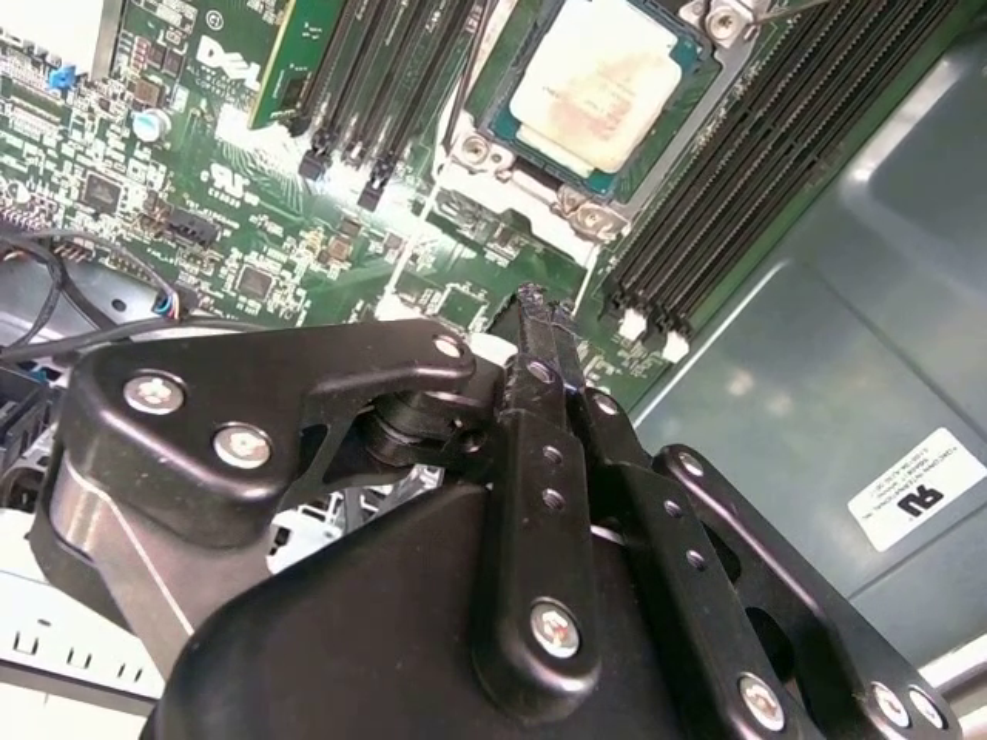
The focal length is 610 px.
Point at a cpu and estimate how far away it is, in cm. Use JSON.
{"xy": [611, 90], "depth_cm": 18.8}
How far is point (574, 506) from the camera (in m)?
0.08
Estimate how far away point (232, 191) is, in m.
0.21
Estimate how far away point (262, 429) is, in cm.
7.3
